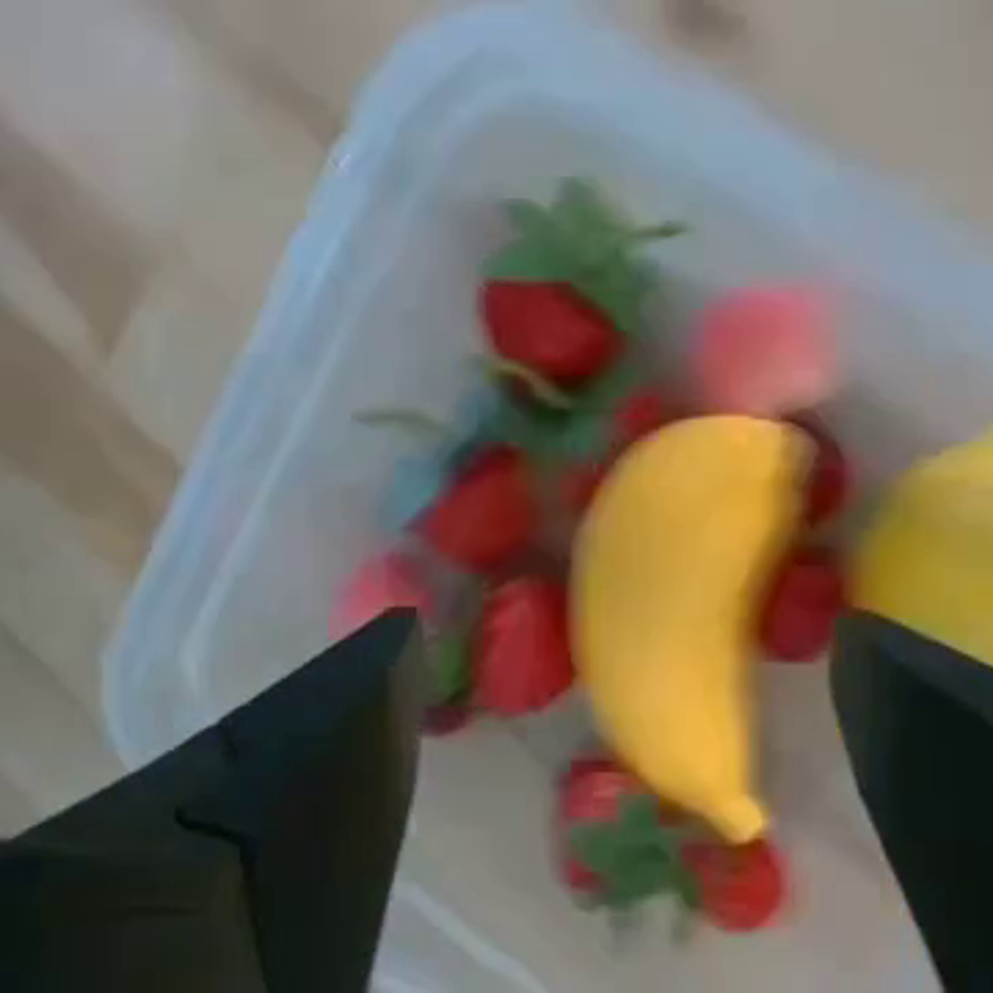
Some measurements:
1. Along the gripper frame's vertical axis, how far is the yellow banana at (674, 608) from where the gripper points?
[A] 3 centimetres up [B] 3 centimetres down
B
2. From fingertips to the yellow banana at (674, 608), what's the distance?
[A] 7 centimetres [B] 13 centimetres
A
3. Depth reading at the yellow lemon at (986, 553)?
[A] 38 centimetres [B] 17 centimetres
B
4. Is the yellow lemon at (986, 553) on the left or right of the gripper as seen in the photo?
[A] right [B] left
A
